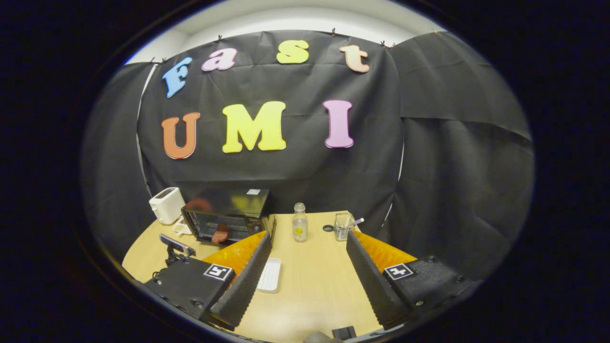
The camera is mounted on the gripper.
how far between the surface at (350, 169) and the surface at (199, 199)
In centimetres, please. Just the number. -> 80.6
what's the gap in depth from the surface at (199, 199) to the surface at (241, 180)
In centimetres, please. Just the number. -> 27.4
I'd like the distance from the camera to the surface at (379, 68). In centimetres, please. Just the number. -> 68.8
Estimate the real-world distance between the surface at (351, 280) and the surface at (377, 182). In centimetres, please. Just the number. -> 71.3
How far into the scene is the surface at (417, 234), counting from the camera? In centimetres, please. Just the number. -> 67.1
